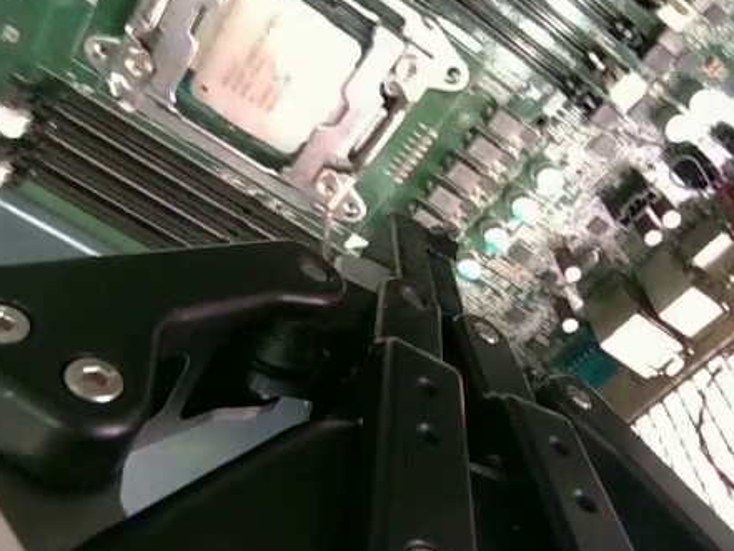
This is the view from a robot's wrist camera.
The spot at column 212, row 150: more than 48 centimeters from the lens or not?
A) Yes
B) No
B)
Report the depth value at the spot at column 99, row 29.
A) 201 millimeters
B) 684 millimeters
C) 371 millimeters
A)
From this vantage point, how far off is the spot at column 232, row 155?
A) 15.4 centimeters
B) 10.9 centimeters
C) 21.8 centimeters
C)
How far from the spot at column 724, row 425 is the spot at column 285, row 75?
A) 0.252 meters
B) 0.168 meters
B)
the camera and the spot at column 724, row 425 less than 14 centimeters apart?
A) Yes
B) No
B)
